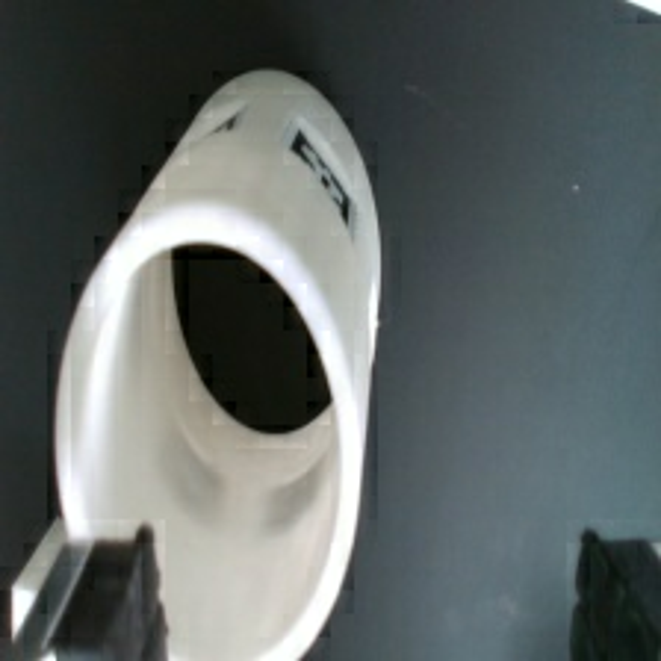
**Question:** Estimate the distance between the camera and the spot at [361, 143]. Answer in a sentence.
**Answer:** The depth is 18.3 centimetres.

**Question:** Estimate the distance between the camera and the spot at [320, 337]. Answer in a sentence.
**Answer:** The depth is 9.0 centimetres.

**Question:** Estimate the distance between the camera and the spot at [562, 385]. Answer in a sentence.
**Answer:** The depth is 19.9 centimetres.

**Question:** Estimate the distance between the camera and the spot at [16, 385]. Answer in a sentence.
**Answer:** The depth is 19.7 centimetres.

